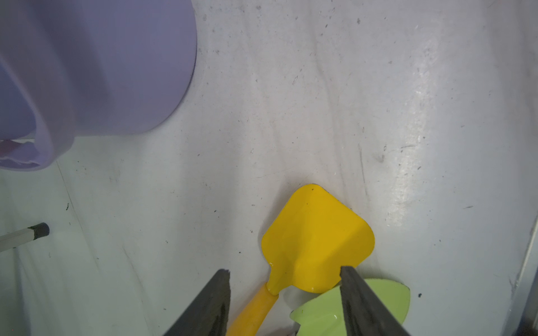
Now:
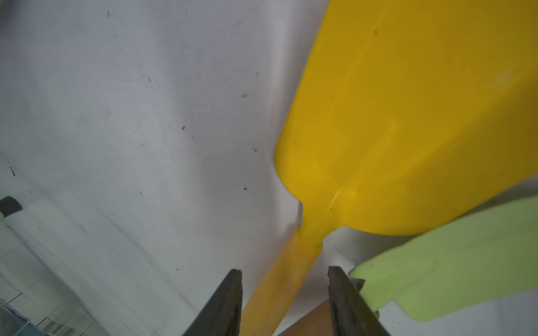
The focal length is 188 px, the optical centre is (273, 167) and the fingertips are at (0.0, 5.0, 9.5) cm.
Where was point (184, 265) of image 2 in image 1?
[171, 306]
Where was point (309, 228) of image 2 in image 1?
[272, 283]
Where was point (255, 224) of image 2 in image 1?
[239, 278]
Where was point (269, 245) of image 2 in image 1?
[245, 293]
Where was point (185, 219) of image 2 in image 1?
[190, 266]
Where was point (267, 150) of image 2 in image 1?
[258, 233]
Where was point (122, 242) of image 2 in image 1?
[127, 277]
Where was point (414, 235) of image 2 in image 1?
[323, 292]
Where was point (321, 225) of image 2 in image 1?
[279, 281]
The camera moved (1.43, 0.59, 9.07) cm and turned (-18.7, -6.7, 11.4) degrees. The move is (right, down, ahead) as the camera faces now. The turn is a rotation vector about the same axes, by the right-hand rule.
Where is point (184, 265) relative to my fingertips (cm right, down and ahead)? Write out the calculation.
Same point in image 1: (171, 306)
Lens distortion: small, but non-square pixels can throw off triangulation
Depth ≈ 15.2 cm
Right of the camera ≈ -7.2 cm
Down from the camera ≈ 7.4 cm
Offset = (right, down, depth) - fingertips = (-7.2, 7.4, 15.2) - (0.0, 5.0, 9.5) = (-7.2, 2.4, 5.7) cm
Is that point where the fingertips would close? no
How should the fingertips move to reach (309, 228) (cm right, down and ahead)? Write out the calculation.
Same point in image 1: (272, 283)
Lens distortion: small, but non-square pixels can throw off triangulation
Depth ≈ 8.9 cm
Right of the camera ≈ 1.7 cm
Down from the camera ≈ 2.7 cm
Offset = (right, down, depth) - fingertips = (1.7, 2.7, 8.9) - (0.0, 5.0, 9.5) = (1.7, -2.3, -0.6) cm
Is that point where the fingertips would close? no
